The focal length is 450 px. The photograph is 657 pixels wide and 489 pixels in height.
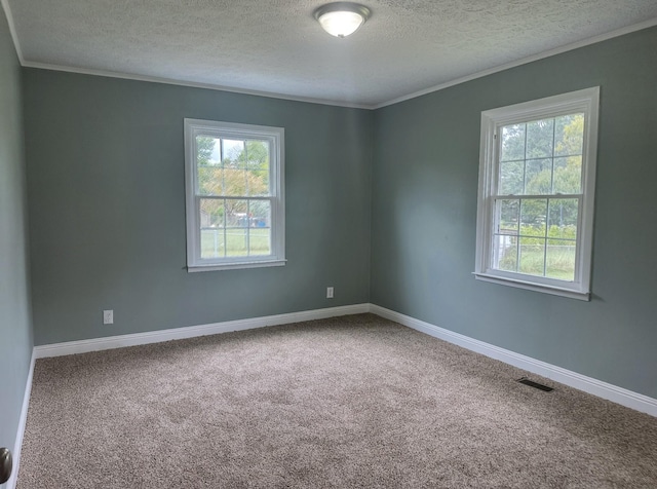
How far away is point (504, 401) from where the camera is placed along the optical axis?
9.89 ft

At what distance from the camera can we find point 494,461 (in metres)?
2.30

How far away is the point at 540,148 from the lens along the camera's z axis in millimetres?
3463

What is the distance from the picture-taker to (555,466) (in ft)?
7.45

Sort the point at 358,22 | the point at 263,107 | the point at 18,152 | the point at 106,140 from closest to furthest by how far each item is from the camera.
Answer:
1. the point at 358,22
2. the point at 18,152
3. the point at 106,140
4. the point at 263,107

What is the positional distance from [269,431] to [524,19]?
9.44 feet

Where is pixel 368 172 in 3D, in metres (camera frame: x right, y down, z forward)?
(0.46, -0.85, 5.27)

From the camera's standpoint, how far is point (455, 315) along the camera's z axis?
424 cm

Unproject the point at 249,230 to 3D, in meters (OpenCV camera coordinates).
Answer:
(-0.81, -0.14, 4.64)

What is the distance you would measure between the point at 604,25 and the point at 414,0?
4.25 ft

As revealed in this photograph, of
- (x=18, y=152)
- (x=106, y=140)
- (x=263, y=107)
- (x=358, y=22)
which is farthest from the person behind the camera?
(x=263, y=107)

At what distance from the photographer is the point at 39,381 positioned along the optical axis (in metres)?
3.25

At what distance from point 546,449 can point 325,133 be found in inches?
145

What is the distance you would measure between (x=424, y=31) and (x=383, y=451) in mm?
2544

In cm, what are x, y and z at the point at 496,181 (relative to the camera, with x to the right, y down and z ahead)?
(143, -54, 381)

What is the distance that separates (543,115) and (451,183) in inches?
40.4

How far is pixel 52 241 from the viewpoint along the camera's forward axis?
3.73 m

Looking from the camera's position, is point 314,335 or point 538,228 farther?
point 314,335

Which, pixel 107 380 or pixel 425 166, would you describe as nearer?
pixel 107 380

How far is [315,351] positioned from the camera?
4.00 meters

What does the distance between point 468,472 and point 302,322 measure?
291 centimetres

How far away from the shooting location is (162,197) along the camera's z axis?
4148 millimetres

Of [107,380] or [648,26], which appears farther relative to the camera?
[107,380]
